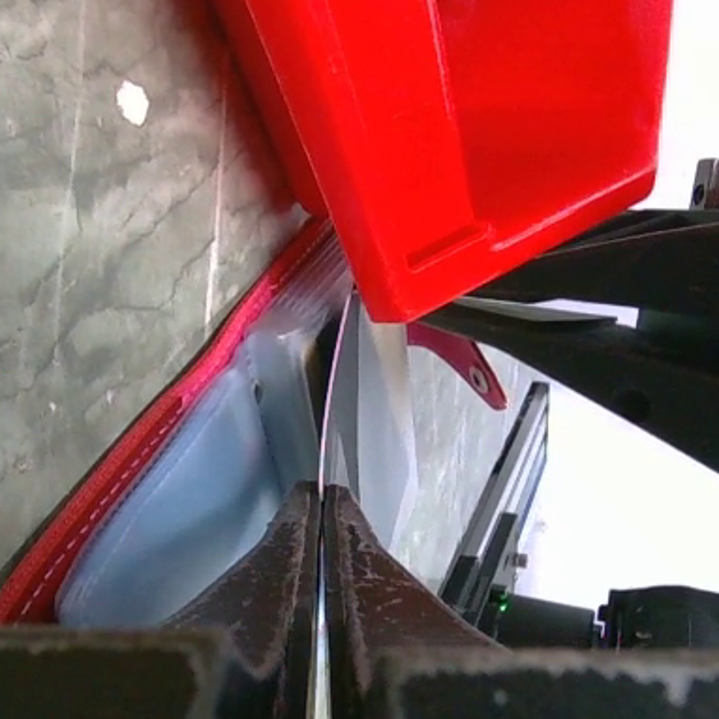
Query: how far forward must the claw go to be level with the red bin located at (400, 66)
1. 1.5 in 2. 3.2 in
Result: 1. 1.5 in
